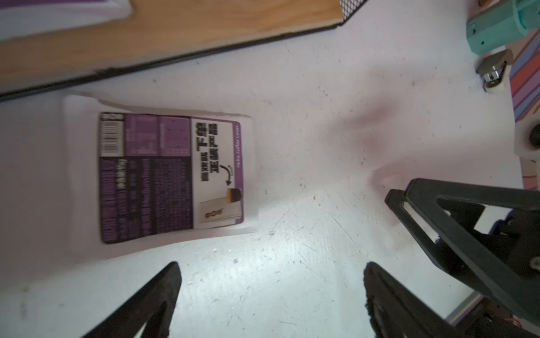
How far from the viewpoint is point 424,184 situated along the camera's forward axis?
0.433 ft

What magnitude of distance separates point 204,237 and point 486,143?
0.48m

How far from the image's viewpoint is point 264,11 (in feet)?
0.53

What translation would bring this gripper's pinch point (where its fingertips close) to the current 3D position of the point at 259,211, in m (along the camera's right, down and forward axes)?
(-0.010, -0.013, 0.076)

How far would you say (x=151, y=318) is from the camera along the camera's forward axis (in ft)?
0.26

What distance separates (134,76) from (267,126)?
0.11m

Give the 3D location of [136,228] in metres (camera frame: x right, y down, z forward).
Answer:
(-0.090, 0.039, 0.127)

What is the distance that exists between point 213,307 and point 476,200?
7.94 inches

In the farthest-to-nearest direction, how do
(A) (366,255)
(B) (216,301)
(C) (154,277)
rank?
(A) (366,255) → (B) (216,301) → (C) (154,277)

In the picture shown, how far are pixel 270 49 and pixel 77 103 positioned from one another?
0.15m

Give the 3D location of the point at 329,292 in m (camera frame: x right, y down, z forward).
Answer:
(0.062, 0.123, 0.198)

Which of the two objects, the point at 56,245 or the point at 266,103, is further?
the point at 266,103

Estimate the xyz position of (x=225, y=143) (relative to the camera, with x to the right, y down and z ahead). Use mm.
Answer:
(-37, -18, 156)

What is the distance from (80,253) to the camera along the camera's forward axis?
0.11 m

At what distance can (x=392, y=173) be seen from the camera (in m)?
0.24

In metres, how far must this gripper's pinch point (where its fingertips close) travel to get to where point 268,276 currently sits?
0.09

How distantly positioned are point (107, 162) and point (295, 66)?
17.3 cm

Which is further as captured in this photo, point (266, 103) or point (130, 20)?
point (266, 103)

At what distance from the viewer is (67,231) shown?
121 millimetres

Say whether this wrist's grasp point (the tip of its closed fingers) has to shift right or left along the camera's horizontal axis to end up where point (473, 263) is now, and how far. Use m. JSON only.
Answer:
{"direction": "right", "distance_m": 0.121}

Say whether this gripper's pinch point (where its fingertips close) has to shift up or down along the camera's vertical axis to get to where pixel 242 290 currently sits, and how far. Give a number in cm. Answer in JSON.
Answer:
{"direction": "down", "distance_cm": 5.0}

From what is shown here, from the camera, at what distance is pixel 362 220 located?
218mm

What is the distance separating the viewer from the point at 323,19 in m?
0.19

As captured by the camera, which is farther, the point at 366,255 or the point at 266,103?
the point at 366,255

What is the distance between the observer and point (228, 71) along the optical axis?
0.17 metres

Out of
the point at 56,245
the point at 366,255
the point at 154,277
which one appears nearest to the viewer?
the point at 154,277

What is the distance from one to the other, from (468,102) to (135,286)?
501 millimetres
